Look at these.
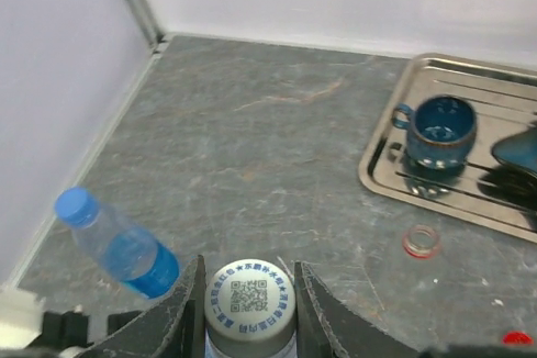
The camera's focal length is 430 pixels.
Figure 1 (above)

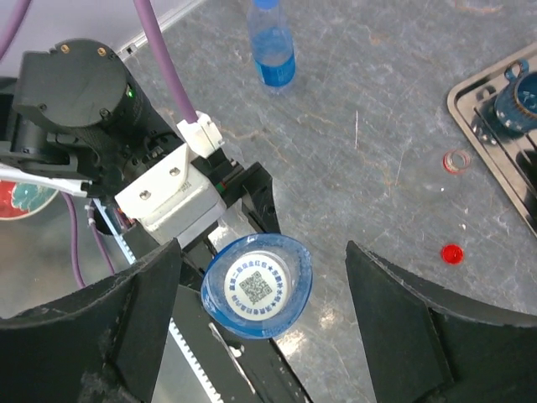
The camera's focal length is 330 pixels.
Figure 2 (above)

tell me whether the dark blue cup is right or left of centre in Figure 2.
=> right
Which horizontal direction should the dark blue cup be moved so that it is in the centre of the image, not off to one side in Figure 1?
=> left
